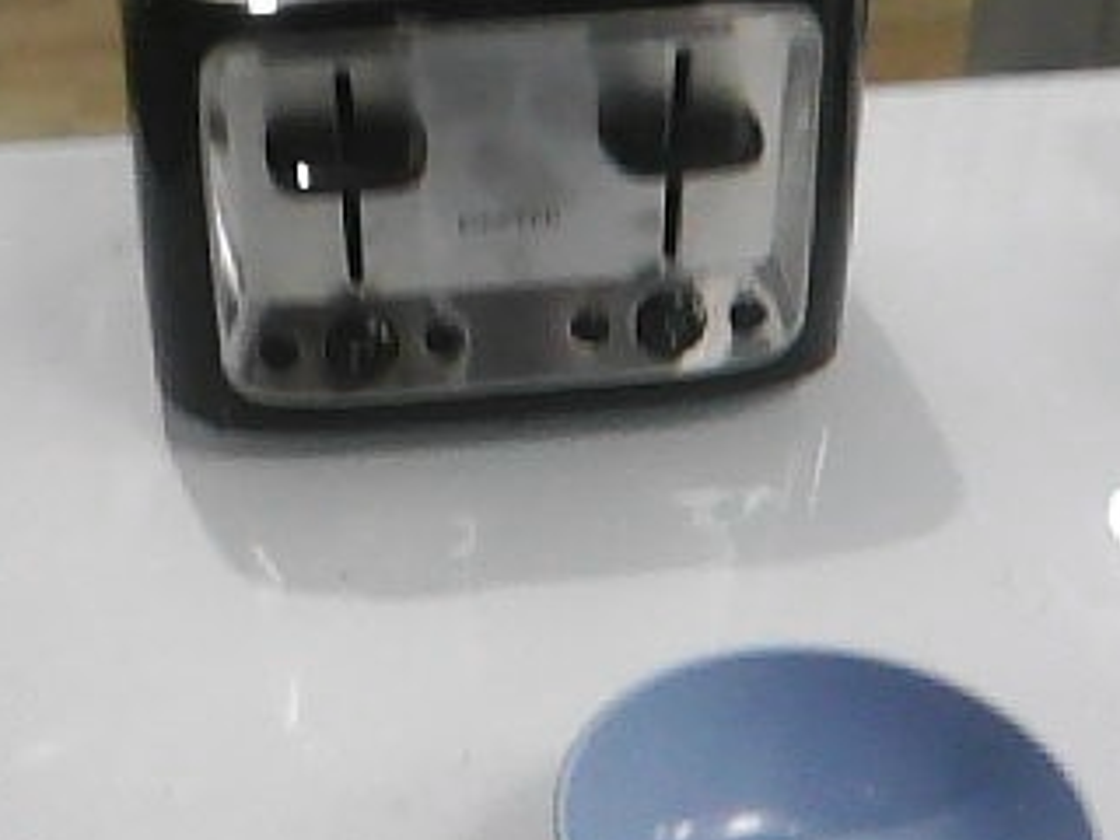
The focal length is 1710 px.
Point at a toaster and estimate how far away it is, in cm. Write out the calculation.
Location: (491, 141)
Opposite edges: (138, 154), (852, 154)
Span in pixels = 852 - 138 = 714 px
Real span: about 24.7 cm
Depth = focal length * real span / span in pixels = 1710 * 24.7 / 714 = 59.2 cm
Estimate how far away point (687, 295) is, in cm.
62.9
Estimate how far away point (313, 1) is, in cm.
55.4
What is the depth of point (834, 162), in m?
0.606
